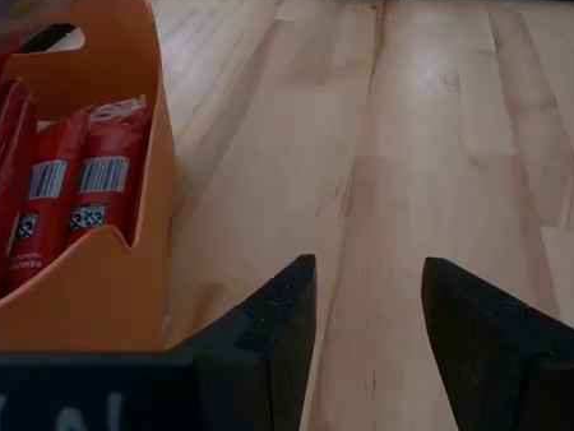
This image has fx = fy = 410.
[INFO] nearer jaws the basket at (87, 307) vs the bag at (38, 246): the basket
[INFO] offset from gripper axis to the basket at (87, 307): left: 111 mm, then down: 39 mm
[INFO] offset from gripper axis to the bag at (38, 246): left: 167 mm, then down: 38 mm
